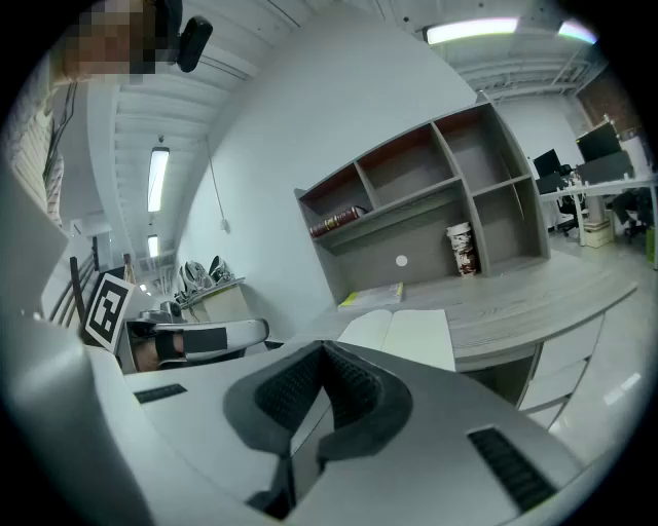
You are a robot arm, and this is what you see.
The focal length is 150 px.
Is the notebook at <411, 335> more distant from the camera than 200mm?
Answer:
Yep.
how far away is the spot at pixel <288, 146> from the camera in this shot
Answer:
782mm.
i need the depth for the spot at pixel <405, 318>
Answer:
397mm.
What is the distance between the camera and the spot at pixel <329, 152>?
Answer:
681mm.
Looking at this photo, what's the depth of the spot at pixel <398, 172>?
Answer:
547mm.
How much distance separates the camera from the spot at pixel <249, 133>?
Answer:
905mm.
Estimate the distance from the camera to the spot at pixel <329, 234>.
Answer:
648mm.
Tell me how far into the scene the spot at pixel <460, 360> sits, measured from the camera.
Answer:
197mm.
